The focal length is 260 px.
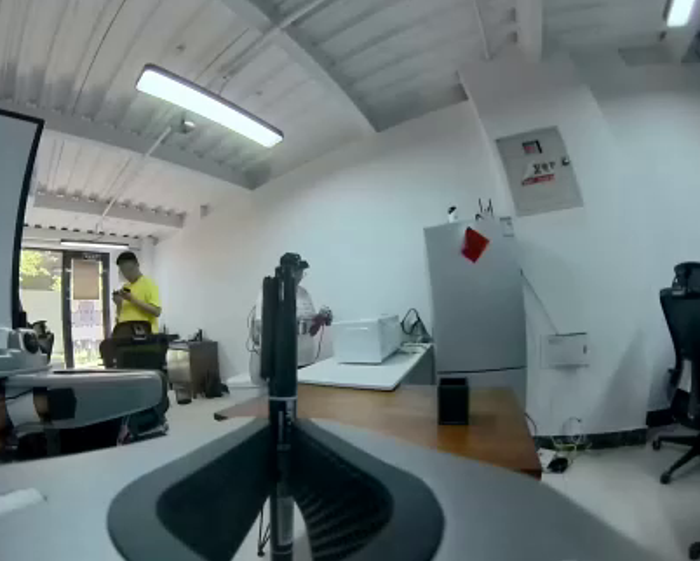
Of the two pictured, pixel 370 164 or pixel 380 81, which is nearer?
pixel 380 81

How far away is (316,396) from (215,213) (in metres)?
3.38

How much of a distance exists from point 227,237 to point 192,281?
1.08m

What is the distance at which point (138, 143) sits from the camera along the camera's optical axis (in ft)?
5.91

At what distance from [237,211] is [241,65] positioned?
200.8cm

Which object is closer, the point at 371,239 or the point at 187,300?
the point at 371,239

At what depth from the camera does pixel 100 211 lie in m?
2.62

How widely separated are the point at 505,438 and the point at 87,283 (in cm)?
605.3

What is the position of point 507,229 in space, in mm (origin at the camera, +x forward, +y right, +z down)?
(1447, 902, -286)

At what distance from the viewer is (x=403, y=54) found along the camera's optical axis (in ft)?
5.69

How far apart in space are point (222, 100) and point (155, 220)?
119.22 inches

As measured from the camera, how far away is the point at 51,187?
186.9 cm

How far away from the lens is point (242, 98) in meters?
1.83

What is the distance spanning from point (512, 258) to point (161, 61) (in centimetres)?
260.9

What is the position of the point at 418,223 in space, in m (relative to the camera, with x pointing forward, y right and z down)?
(2.235, 0.586, -0.472)

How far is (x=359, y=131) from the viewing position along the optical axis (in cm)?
248.8

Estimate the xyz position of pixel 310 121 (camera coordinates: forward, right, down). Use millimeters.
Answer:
(2316, -321, -1548)

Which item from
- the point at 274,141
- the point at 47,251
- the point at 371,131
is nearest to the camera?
the point at 274,141

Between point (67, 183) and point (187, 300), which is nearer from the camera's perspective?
point (67, 183)

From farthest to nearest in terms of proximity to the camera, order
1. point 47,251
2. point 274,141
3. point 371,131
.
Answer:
1. point 47,251
2. point 371,131
3. point 274,141

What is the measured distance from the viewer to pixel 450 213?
1.66 metres

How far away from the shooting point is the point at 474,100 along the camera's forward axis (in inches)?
72.10

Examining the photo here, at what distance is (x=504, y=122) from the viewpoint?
173.9 cm
